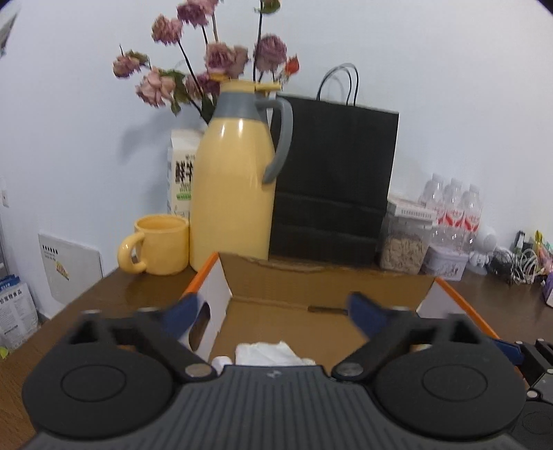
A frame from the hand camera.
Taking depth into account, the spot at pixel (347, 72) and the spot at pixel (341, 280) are 48.5 cm apart.
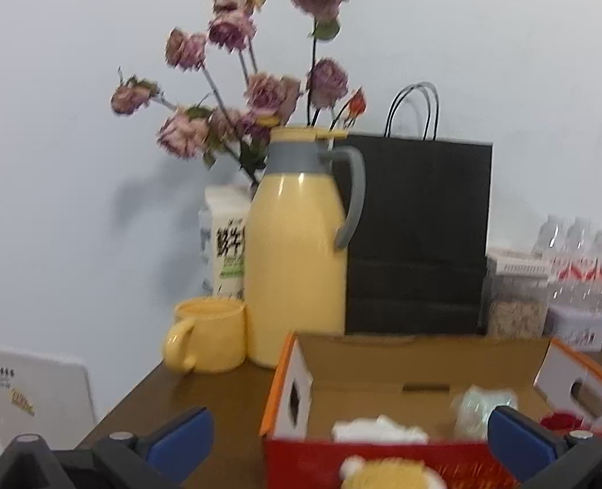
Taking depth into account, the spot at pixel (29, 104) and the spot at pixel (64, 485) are 105.8 cm apart.
